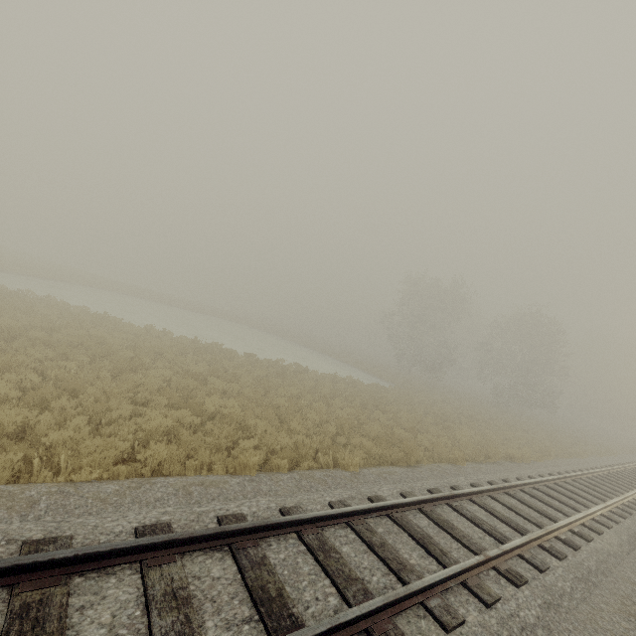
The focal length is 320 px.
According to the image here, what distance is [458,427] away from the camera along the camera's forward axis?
17.5 metres

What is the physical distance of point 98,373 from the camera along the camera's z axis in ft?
30.8

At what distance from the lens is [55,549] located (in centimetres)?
340

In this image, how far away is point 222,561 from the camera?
156 inches

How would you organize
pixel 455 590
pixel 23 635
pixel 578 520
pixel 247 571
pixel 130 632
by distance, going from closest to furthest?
1. pixel 23 635
2. pixel 130 632
3. pixel 247 571
4. pixel 455 590
5. pixel 578 520

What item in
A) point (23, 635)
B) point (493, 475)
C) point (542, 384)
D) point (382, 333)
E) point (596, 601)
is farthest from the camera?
point (382, 333)

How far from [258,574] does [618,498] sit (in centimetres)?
1455

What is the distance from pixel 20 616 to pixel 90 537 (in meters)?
1.03

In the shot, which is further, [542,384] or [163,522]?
[542,384]

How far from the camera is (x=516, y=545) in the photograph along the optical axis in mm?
6082

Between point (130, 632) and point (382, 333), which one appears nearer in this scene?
point (130, 632)

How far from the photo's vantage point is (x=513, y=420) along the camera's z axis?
2795 cm

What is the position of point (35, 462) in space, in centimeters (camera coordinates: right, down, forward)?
(-442, 226, 497)

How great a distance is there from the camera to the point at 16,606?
277 centimetres

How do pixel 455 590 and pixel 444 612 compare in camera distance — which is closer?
pixel 444 612

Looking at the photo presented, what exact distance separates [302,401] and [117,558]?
10.2m

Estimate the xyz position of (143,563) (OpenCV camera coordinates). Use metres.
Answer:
(-1.94, 2.74, 3.54)

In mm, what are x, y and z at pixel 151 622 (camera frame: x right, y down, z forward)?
(-1559, 2853, 2979)

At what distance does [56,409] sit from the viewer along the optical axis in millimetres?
6879

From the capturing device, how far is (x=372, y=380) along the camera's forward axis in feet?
101

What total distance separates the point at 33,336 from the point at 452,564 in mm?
14019
